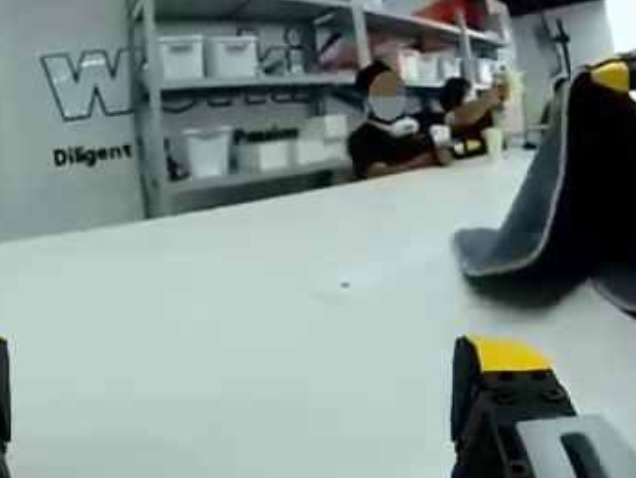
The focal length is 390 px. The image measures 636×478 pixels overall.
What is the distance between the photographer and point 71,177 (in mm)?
2097

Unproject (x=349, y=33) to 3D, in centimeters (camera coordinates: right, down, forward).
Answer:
(35.9, -180.3, 311.5)

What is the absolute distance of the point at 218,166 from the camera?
2.254 metres

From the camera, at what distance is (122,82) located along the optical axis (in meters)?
2.181

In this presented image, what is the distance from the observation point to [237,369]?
0.975 feet

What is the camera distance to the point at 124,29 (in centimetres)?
210.1

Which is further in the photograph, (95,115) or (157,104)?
(95,115)

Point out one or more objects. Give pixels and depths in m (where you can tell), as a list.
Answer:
- dark grey towel (604,191)
- white table (242,304): 0.417 m

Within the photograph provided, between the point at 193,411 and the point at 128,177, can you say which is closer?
the point at 193,411

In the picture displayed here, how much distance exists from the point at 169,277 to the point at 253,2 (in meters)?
2.307

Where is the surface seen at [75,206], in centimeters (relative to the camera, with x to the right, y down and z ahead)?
(-156.5, -17.2, 214.8)

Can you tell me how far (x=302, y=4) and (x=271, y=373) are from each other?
8.741 feet

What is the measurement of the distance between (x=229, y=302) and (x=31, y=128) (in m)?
2.326

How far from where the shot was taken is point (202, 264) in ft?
1.815

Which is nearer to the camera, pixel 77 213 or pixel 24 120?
pixel 24 120

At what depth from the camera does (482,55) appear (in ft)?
15.008

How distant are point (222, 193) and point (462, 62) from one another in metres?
2.680

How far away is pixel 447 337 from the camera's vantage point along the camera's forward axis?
32.3 centimetres
